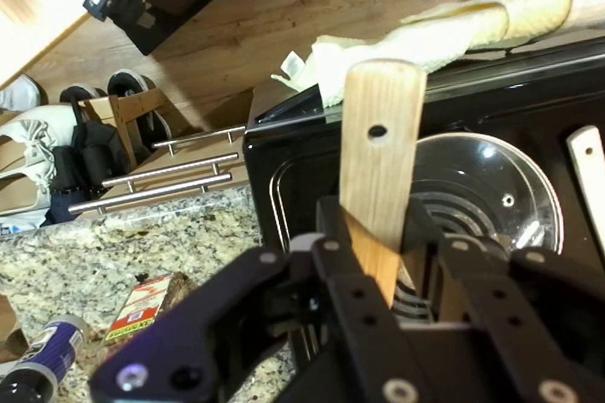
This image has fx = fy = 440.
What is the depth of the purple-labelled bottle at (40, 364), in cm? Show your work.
Real span ≈ 4.3 cm
Endpoints: (25, 352), (60, 381)
Span in pixels = √((60 − 25)² + (381 − 352)²) = 45 px
Depth = focal length × real span ÷ span in pixels = 440 × 4.3 ÷ 45 = 42.0 cm
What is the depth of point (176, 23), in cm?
113.6
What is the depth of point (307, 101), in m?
0.449
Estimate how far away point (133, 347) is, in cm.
8.8
